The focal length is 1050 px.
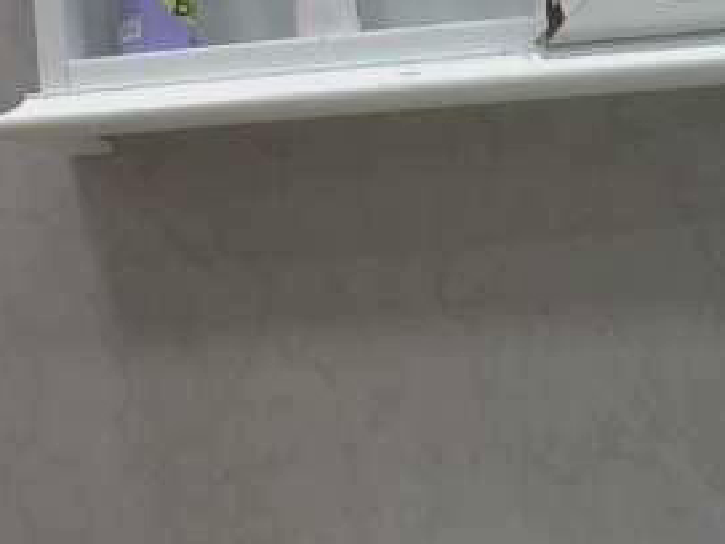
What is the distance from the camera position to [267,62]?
588 mm

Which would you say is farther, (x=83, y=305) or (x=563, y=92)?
(x=83, y=305)

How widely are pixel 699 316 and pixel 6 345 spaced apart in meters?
0.447

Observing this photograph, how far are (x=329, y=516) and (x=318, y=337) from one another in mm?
118

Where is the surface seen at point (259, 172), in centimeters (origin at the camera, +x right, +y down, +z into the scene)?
(-6.7, -6.3, 67.6)

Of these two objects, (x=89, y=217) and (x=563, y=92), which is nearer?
(x=563, y=92)

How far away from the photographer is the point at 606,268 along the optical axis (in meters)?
0.663

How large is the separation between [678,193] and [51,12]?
38.0cm

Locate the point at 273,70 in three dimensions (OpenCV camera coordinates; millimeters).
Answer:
(-50, -110, 588)

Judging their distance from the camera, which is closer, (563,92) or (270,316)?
(563,92)

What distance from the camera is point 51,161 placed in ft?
2.225

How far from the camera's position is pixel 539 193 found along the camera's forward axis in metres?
0.664

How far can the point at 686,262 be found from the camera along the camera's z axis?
0.660 metres

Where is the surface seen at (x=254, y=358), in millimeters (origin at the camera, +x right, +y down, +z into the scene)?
(-71, 57, 679)

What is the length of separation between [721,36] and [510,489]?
0.289 metres

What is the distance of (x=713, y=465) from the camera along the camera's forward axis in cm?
66.2

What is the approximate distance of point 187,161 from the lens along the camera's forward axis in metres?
0.679

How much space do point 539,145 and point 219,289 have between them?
0.217 m

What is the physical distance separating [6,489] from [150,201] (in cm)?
22.5

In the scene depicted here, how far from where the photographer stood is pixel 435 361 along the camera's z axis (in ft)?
2.201

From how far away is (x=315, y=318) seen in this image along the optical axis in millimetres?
676
